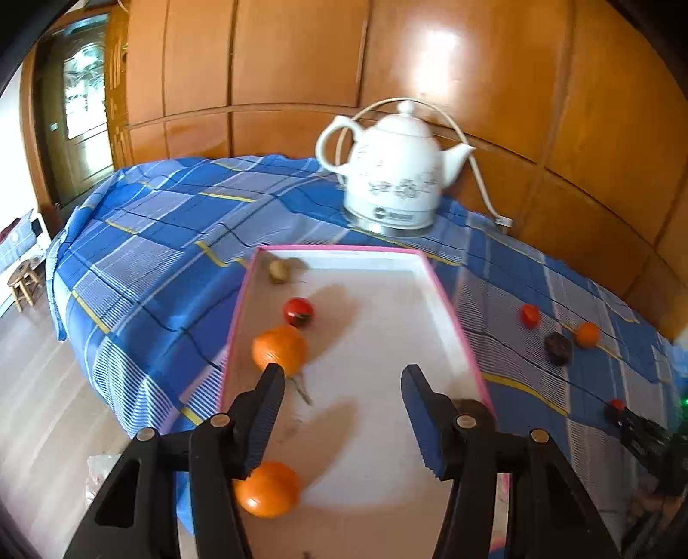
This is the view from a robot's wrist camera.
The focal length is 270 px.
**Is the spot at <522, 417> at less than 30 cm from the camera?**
yes

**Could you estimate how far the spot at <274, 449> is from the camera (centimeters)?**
15.7 cm

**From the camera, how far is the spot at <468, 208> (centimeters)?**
48.6 cm

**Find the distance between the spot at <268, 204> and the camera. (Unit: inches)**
14.9 in

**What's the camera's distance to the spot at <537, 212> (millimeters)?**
412 mm

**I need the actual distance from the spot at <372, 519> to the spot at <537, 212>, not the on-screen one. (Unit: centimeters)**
57.5 cm

